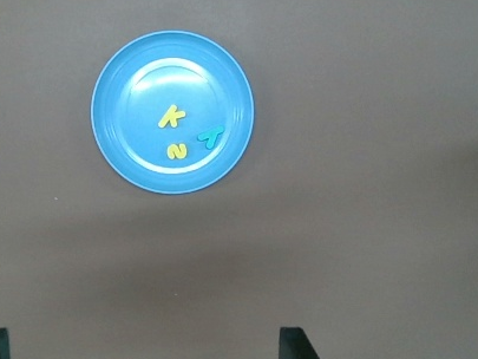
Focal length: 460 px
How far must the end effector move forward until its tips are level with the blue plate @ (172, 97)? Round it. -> 42 centimeters
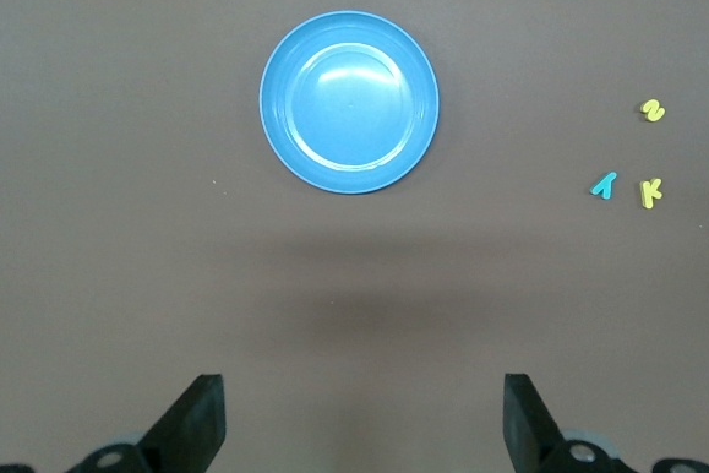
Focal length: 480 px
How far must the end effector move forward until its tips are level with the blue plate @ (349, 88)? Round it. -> 39 centimeters
